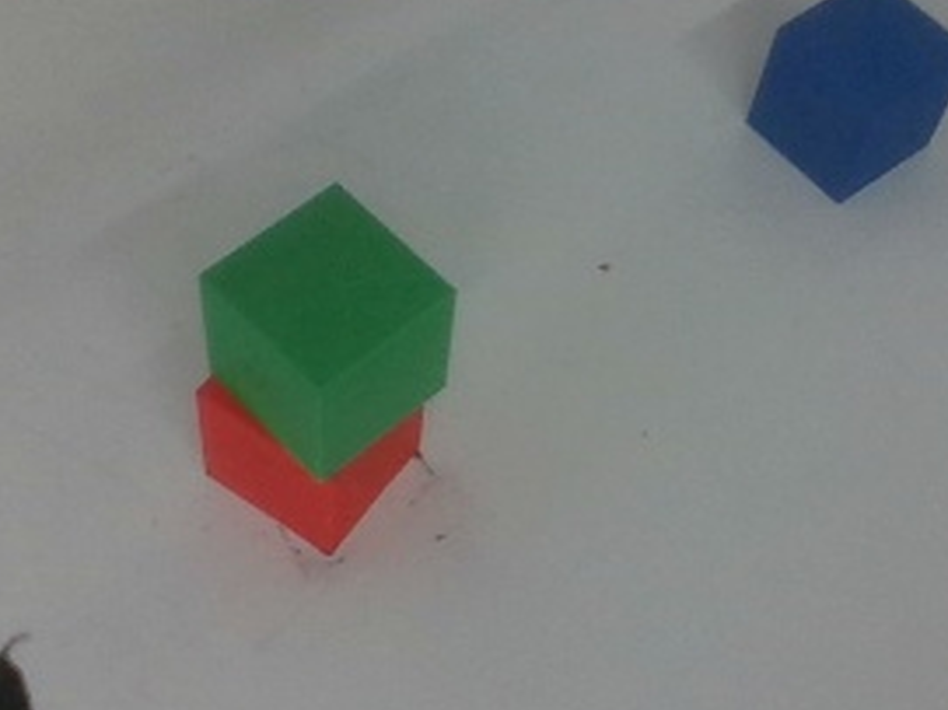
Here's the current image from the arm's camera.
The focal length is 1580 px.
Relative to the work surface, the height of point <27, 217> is 0.0 cm.
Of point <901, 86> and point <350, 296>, point <901, 86> is lower.
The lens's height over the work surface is 45.0 cm.
